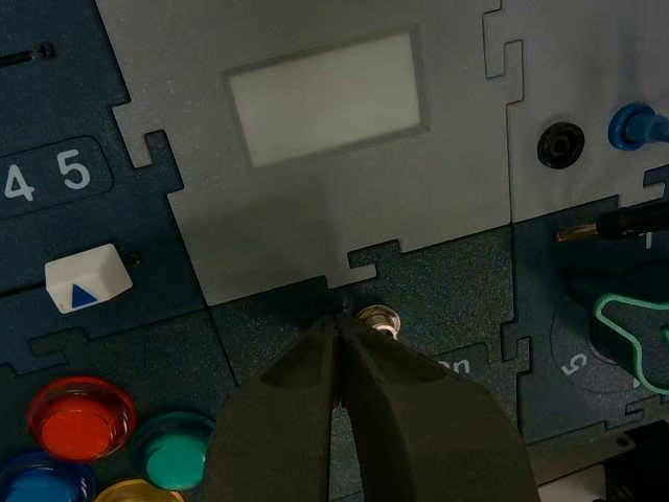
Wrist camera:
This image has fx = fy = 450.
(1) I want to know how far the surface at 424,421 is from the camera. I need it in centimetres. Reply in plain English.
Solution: The distance from the camera to the surface at 424,421 is 7.6 cm.
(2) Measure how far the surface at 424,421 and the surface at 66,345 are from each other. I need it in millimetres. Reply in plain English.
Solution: In the real scene, the surface at 424,421 and the surface at 66,345 are separated by 111 mm, point to point.
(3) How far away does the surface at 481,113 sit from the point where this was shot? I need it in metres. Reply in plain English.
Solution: Measured from the camera, the surface at 481,113 is 0.131 m away.
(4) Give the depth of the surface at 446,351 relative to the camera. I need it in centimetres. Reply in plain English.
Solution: Seen from the camera, the surface at 446,351 lies at a depth of 16.1 cm.
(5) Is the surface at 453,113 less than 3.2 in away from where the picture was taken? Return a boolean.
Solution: False
